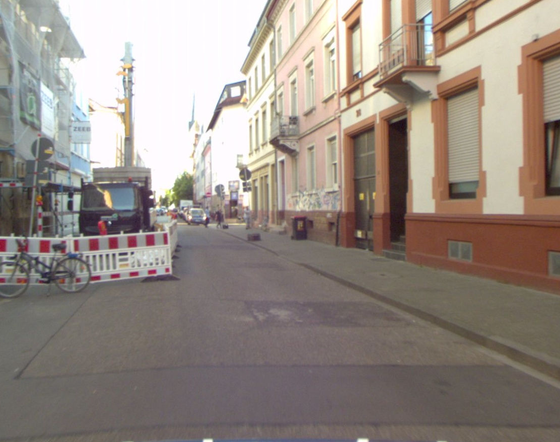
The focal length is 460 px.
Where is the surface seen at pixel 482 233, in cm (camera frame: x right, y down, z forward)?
(364, 22, 928)

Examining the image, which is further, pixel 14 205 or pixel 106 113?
pixel 106 113

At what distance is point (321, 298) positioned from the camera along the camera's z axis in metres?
8.65

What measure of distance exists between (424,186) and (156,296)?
6.65 m

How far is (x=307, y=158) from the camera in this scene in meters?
20.1

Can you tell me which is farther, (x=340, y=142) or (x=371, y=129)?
(x=340, y=142)

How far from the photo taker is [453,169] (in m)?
10.5

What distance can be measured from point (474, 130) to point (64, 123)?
695 inches

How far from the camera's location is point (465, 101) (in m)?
10.1

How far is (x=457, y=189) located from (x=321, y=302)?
175 inches

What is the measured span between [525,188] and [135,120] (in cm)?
2127

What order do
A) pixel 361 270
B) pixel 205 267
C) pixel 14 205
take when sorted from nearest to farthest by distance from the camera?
1. pixel 361 270
2. pixel 205 267
3. pixel 14 205

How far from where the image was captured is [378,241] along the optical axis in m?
13.5

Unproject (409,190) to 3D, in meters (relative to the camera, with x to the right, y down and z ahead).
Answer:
(3.01, -0.75, 11.85)

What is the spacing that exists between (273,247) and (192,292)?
935cm

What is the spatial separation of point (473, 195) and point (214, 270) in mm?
6261

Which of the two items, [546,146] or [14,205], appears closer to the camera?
[546,146]

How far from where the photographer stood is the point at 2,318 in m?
6.95

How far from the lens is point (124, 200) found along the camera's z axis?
16114 mm

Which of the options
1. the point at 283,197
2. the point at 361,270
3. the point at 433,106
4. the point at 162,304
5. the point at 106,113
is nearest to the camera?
the point at 162,304

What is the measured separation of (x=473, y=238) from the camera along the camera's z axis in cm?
955

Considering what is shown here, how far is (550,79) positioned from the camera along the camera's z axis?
8.02 metres

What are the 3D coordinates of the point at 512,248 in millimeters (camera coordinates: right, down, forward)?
(3824, 463, 8554)
